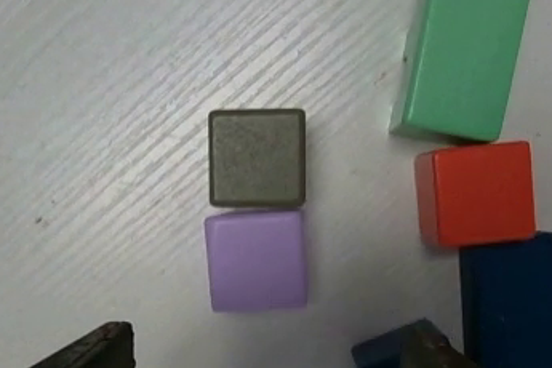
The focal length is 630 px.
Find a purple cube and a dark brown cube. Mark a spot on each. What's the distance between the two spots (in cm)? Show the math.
Purple cube: at (258, 261), depth ~ 19.3 cm
Dark brown cube: at (258, 159), depth ~ 18.9 cm
Gap across the image ~ 3.1 cm
Depth gap = 19.3 - 18.9 = 0.4 cm
Distance = sqrt(gap across the image**2 + depth gap**2) = sqrt(3.1**2 + 0.4**2) = 3.1 cm
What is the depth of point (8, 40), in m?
0.21
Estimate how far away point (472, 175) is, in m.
0.19
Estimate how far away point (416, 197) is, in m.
0.22
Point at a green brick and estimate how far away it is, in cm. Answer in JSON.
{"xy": [469, 31], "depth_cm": 18.3}
